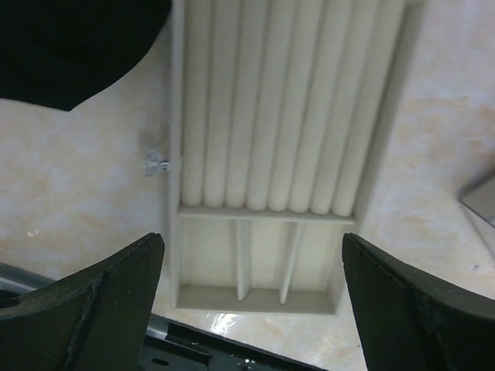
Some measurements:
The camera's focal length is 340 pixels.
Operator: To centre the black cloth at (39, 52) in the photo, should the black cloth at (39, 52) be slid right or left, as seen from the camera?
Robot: right
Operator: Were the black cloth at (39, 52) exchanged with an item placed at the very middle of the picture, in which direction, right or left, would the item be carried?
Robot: left
